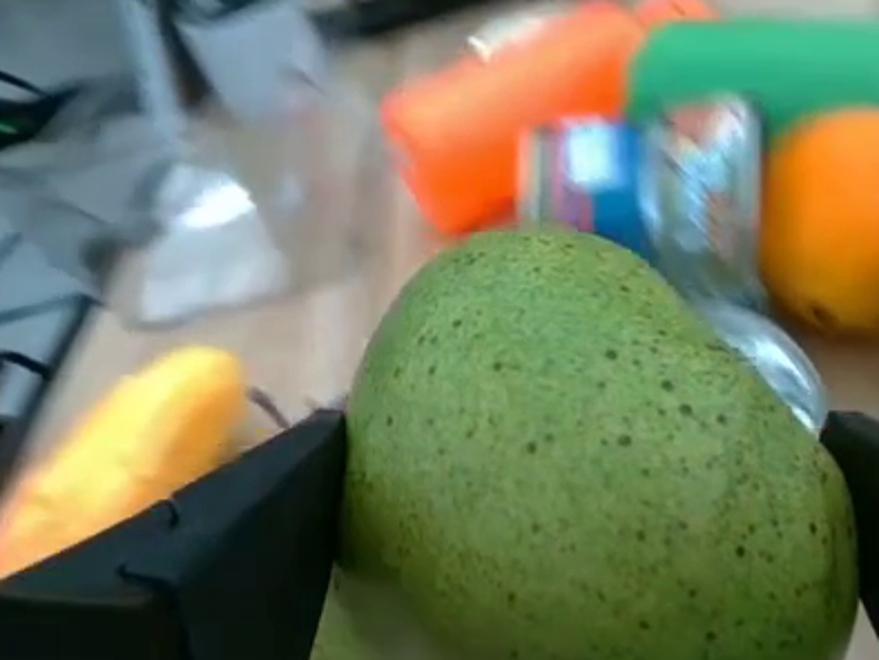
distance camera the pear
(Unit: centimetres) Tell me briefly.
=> Approximately 7.8cm.
